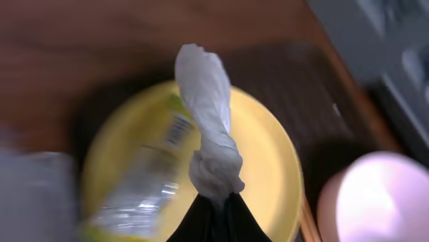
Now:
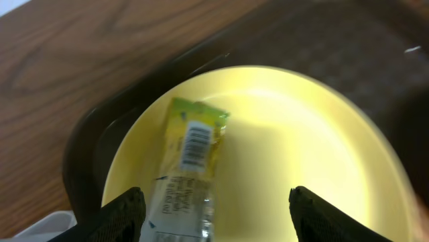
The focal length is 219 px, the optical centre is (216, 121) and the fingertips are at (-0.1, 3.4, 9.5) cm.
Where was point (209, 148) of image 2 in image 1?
[183, 133]
